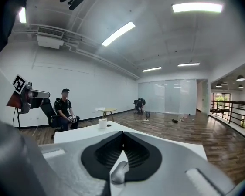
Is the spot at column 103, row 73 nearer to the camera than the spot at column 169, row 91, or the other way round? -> The spot at column 103, row 73
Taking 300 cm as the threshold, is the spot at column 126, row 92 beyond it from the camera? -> Yes
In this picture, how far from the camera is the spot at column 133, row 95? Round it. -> 480 cm
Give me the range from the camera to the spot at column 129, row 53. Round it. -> 316 cm
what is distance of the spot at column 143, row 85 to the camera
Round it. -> 467 cm
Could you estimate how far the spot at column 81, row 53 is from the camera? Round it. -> 187 cm
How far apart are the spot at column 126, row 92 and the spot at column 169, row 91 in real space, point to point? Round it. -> 272 cm
